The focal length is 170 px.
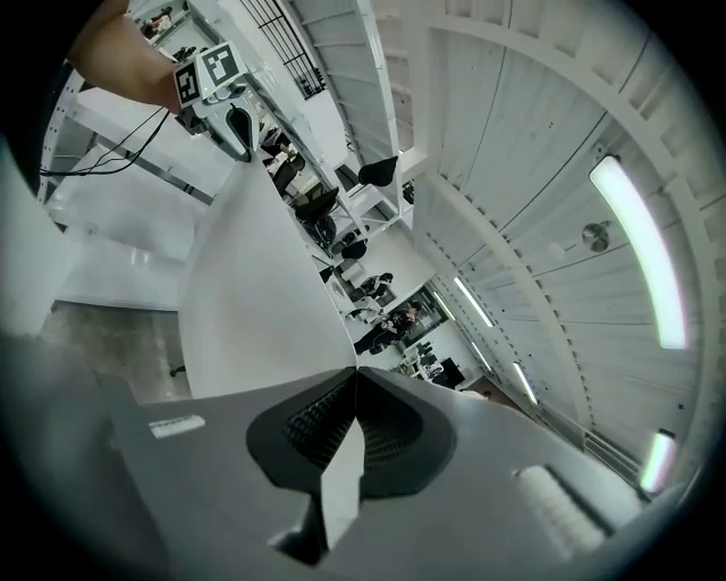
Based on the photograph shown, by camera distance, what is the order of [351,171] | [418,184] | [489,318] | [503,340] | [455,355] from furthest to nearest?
[455,355], [351,171], [503,340], [489,318], [418,184]

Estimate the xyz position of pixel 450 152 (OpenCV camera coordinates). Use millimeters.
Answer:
(1075, -1576, 1604)

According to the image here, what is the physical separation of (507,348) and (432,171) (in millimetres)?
4103

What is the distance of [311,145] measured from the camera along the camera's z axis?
598mm

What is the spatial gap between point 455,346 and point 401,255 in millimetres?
3347

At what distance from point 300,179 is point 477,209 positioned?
3.431m

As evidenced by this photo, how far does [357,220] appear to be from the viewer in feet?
4.218

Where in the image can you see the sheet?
[255, 296]

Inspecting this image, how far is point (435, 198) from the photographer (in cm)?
262.8

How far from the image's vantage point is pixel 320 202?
33.76 inches

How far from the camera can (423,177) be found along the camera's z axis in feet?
7.019

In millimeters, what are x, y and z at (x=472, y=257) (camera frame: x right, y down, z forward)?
(2025, -507, 2771)

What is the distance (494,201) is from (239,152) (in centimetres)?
231.3

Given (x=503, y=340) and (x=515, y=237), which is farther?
(x=503, y=340)

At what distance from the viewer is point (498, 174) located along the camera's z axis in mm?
1260

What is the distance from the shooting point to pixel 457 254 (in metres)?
3.230

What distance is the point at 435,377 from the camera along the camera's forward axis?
4058 millimetres

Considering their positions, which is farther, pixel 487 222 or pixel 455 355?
pixel 455 355
